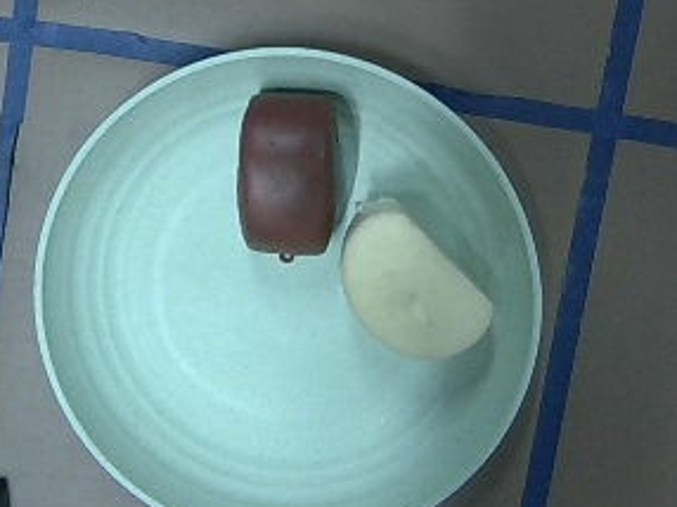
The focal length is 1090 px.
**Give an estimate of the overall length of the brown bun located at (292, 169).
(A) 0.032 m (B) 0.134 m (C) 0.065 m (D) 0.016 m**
C

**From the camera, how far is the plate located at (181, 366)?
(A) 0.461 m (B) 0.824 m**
A

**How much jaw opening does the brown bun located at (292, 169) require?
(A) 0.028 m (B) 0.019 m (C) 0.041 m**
C

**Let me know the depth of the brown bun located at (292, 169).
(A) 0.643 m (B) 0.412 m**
B

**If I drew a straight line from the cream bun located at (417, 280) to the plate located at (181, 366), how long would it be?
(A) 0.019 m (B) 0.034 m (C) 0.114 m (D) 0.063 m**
C

